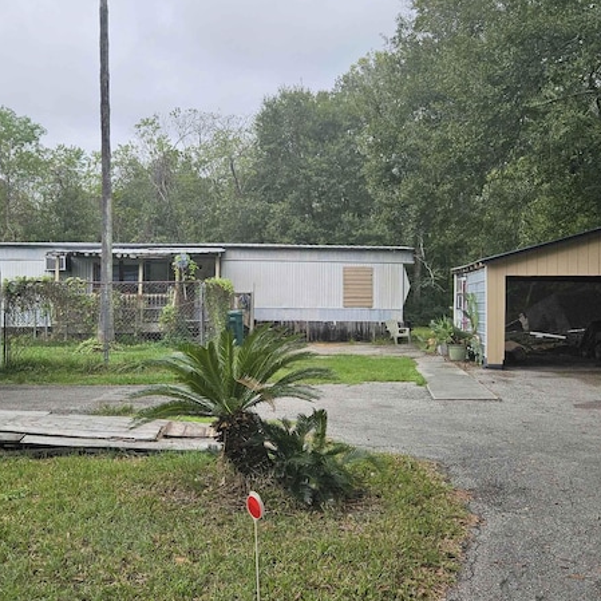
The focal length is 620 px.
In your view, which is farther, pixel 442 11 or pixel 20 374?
pixel 442 11

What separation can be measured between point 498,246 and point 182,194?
59.5 feet

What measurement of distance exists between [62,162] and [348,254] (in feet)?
67.6

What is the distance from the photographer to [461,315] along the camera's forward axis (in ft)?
55.5

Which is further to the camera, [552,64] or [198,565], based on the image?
[552,64]

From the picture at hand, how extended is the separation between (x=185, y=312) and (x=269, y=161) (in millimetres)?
17487

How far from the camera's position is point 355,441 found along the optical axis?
247 inches

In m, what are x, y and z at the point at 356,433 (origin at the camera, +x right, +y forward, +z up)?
(0.60, 6.65, -1.41)

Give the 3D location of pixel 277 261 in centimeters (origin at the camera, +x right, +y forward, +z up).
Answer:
(-73, 1983, 125)

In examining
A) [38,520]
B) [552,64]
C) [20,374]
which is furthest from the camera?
[552,64]

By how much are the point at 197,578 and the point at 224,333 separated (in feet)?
5.70

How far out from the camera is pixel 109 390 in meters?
9.34

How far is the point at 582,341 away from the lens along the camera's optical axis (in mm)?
16055

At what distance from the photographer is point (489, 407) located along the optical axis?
328 inches

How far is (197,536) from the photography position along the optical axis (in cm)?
351

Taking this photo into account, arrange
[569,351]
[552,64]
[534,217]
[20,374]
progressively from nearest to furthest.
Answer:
1. [20,374]
2. [552,64]
3. [569,351]
4. [534,217]

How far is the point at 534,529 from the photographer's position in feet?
12.7

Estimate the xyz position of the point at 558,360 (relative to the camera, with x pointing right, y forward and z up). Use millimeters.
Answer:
(6252, 15020, -1451)

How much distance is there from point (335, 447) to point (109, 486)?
5.34 feet

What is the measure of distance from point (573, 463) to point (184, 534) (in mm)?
3569

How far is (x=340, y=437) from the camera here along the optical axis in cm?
644

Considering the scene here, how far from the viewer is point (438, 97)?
23248 mm
